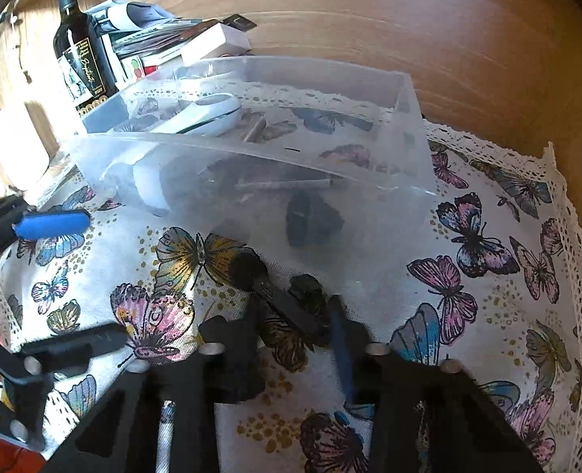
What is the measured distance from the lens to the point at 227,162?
9.2 centimetres

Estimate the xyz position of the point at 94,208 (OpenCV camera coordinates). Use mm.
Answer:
(-176, -26, 169)

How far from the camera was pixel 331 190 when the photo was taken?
3.35 inches

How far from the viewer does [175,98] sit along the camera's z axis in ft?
0.851

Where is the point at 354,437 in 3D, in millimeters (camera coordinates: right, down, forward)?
(28, 90, 81)

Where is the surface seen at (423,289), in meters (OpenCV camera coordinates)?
(0.075, 0.030, 0.124)

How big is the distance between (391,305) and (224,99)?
0.213 metres

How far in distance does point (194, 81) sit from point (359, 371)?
32.4 cm

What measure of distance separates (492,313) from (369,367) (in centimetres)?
10.7

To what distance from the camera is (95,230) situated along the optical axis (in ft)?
0.503

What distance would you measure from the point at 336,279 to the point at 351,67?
171 millimetres

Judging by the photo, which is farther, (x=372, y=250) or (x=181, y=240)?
(x=181, y=240)

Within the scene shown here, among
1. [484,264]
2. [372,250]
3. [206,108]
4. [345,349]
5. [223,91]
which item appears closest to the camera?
[345,349]

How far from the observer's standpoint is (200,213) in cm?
13.7

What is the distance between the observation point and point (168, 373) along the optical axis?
0.064 metres

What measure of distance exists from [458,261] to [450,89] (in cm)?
25.4

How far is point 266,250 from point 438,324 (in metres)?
0.105

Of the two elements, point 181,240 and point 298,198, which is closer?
point 298,198

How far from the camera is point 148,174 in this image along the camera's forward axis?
120 mm

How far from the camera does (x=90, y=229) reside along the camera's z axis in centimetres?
15.5

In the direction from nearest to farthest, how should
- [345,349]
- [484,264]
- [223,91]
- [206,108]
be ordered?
1. [345,349]
2. [484,264]
3. [206,108]
4. [223,91]

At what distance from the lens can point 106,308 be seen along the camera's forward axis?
118mm

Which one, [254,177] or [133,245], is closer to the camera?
[254,177]
